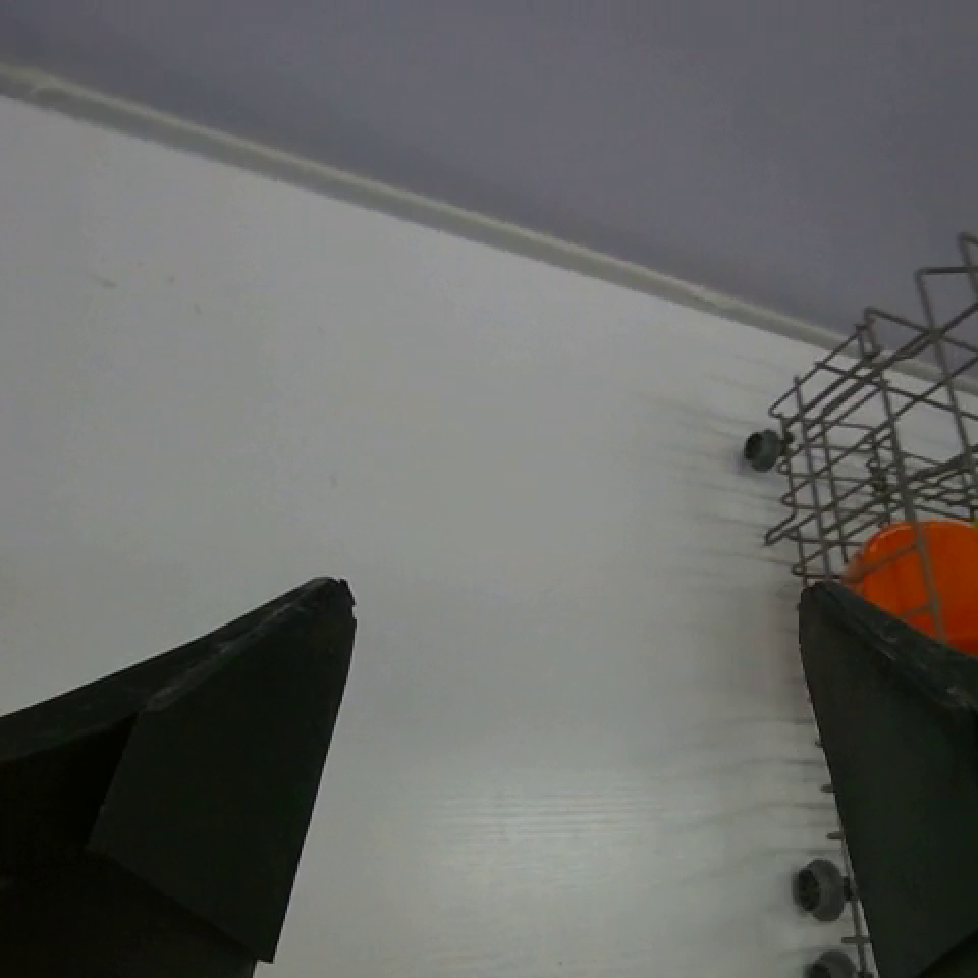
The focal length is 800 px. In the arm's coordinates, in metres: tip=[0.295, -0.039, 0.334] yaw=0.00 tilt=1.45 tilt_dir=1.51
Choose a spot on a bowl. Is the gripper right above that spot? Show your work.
Bowl: pixel (885, 571)
Where the gripper would land: (316, 840)
Gap right in the image ~ 0.310 m
Gap up in the image ~ 0.166 m
Image right, in the arm's axes = (cos(yaw), sin(yaw)) = (cos(0.00), sin(0.00)) = (1.000, 0.000)
Image up, in the arm's axes = (-sin(yaw), cos(yaw)) = (0.000, 1.000)
Move = gap right * image right + gap up * image up = 0.310 * (1.000, 0.000) + 0.166 * (0.000, 1.000) = (0.310, 0.166) m
Goal = tip + move = (0.295, -0.039) + (0.310, 0.166) = (0.605, 0.127) m
Distance to move = sqrt(0.310**2 + 0.166**2) = 0.352 m
Lined up (within 0.02 m)? 0.352 >= 0.02, so no
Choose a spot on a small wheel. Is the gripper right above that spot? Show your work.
Small wheel: pixel (818, 885)
Where the gripper would land: (316, 840)
Gap right in the image ~ 0.301 m
Gap up in the image ~ -0.011 m
Image right, in the arm's axes = (cos(yaw), sin(yaw)) = (cos(0.00), sin(0.00)) = (1.000, 0.000)
Image up, in the arm's axes = (-sin(yaw), cos(yaw)) = (0.000, 1.000)
Move = gap right * image right + gap up * image up = 0.301 * (1.000, 0.000) + (-0.011) * (0.000, 1.000) = (0.301, -0.011) m
Goal = tip + move = (0.295, -0.039) + (0.301, -0.011) = (0.596, -0.050) m
Distance to move = sqrt(0.301**2 + (-0.011)**2) = 0.301 m
Lined up (within 0.02 m)? 0.301 >= 0.02, so no
